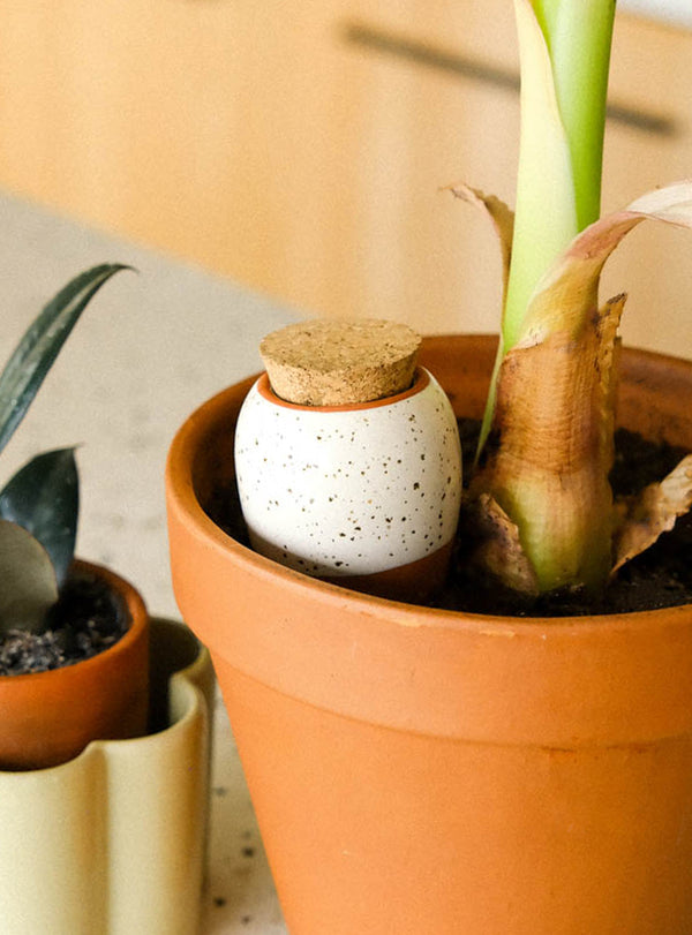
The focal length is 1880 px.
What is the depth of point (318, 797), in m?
0.598
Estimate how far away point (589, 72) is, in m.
0.565
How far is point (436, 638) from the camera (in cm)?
53.6
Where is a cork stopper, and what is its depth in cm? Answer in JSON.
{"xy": [340, 361], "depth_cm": 58.1}
